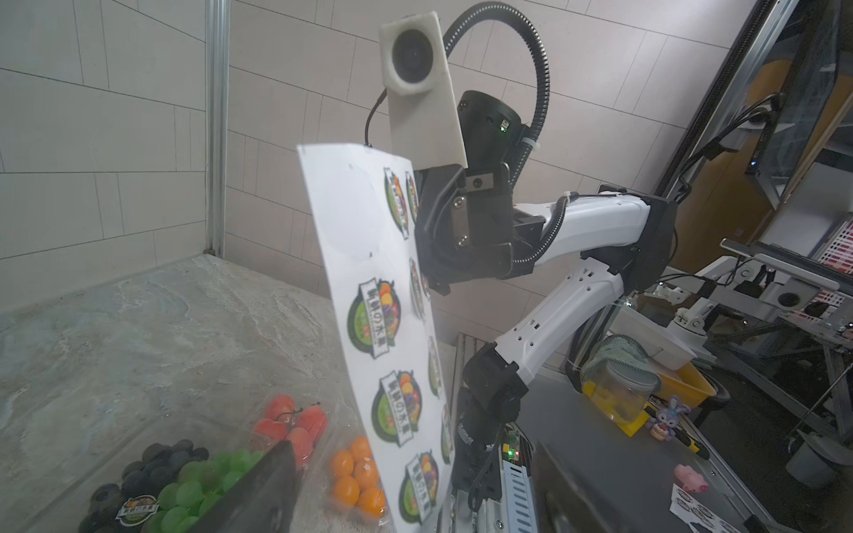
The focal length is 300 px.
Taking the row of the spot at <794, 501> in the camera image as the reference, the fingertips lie above it.
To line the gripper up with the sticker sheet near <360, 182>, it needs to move 0.6 inches left.
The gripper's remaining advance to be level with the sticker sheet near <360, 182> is 1.2 inches.
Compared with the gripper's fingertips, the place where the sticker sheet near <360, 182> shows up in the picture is higher.
